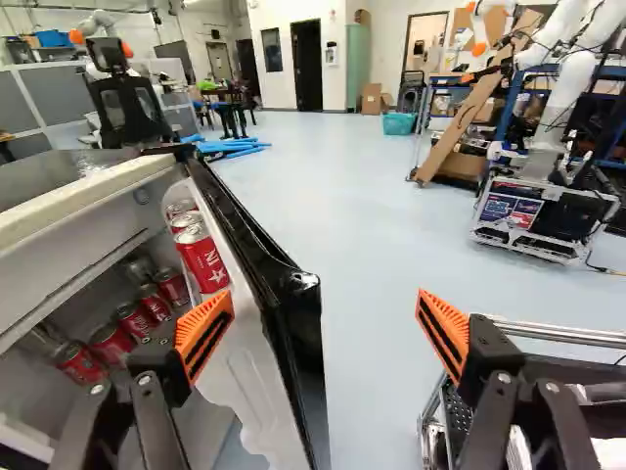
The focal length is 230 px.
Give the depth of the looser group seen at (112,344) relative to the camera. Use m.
0.470 metres
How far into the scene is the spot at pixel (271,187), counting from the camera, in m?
2.313 metres
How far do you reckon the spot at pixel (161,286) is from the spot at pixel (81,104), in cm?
306.5 centimetres
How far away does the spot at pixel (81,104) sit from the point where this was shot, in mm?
2282 millimetres
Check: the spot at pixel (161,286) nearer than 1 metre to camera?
yes
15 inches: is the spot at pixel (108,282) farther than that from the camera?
yes
